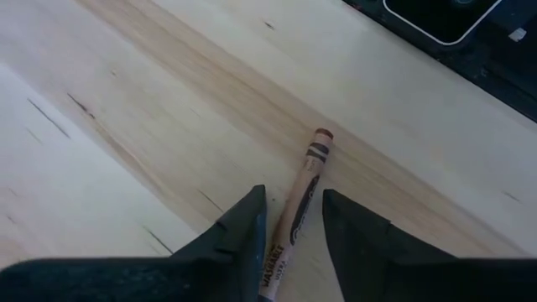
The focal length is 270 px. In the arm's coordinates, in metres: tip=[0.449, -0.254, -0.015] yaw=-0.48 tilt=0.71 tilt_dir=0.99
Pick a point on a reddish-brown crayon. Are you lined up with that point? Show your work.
Reddish-brown crayon: at (304, 192)
Spot straight below the gripper: (296, 200)
Gap right in the image: about 0.000 m
Gap up in the image: about 0.000 m
Image right, in the arm's axes = (cos(yaw), sin(yaw)) = (cos(-0.48), sin(-0.48)) = (0.887, -0.462)
Image up, in the arm's axes = (-sin(yaw), cos(yaw)) = (0.462, 0.887)
Move = gap right * image right + gap up * image up = 0.000 * (0.887, -0.462) + 0.000 * (0.462, 0.887) = (0.000, 0.000) m
New position = tip + move = (0.449, -0.254) + (0.000, 0.000) = (0.449, -0.254) m
Length of the move = sqrt(0.000^2 + 0.000^2) = 0.000 m
Lined up (within 0.02 m)? 0.000 < 0.02, so yes
